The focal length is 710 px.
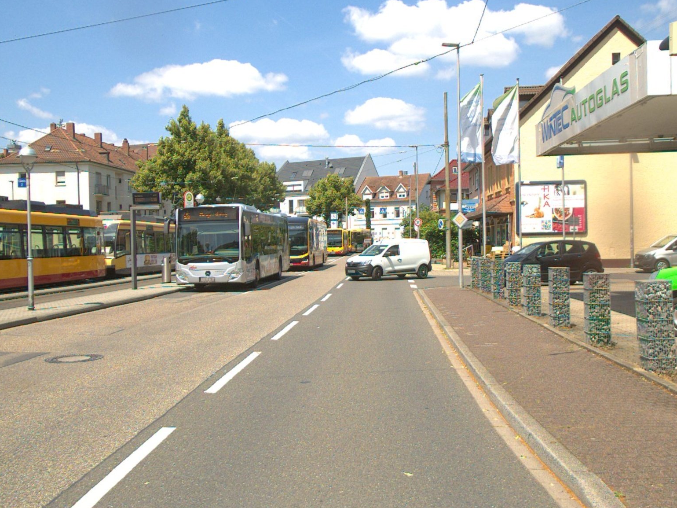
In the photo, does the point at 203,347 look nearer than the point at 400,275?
Yes

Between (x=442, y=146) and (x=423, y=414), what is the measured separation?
37.7m

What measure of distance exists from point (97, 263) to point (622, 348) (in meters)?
27.8

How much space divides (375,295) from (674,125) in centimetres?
972

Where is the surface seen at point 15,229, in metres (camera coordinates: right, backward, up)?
(-11.91, -25.82, 0.85)

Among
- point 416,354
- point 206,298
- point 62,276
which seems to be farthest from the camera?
point 62,276

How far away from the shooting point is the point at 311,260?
44.9 m

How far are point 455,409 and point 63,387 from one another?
420 cm

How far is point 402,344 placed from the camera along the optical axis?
37.7 ft

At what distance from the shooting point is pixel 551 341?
10.8 meters

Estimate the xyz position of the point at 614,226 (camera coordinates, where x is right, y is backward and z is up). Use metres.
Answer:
(15.26, -39.72, 1.48)

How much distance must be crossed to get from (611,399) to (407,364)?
3.11 m

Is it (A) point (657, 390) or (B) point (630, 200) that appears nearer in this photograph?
(A) point (657, 390)

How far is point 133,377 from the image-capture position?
833cm

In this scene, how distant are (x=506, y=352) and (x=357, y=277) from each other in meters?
23.5

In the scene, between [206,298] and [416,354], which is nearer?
[416,354]

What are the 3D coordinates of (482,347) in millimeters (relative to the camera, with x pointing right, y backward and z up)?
(2077, -10302, -1284)

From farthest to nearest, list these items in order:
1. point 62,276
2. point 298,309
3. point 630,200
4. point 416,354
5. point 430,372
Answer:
point 630,200 > point 62,276 > point 298,309 > point 416,354 > point 430,372

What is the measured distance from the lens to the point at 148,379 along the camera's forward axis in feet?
26.7

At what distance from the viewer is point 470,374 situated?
337 inches

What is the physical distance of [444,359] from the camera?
9.92 m

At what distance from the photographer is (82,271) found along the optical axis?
103 ft

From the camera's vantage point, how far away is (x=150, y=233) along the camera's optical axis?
136 feet
